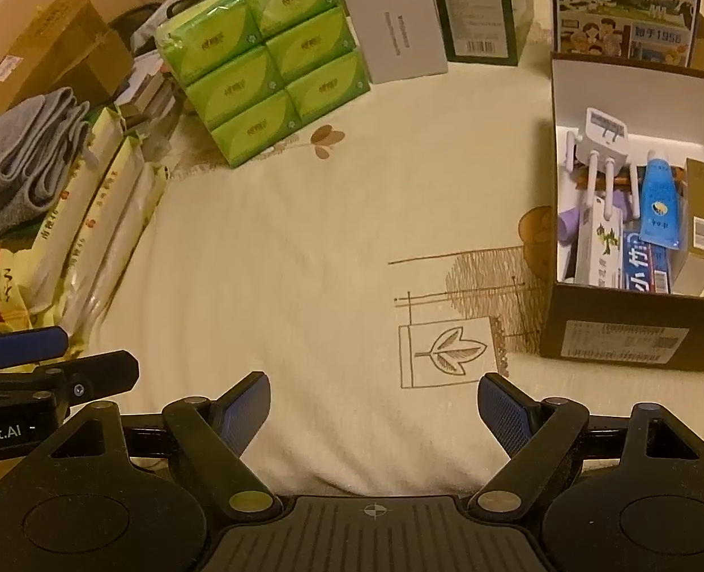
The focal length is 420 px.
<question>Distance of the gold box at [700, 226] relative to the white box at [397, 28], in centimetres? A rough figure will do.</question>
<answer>52</answer>
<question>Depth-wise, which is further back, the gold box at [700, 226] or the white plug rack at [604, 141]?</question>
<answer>white plug rack</answer>
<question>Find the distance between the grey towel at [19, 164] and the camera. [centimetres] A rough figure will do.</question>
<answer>44</answer>
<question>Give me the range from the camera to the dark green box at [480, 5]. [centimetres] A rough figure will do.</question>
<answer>54</answer>
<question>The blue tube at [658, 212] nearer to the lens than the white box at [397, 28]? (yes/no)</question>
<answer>Yes</answer>
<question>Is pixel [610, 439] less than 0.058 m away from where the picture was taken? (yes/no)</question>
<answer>No</answer>
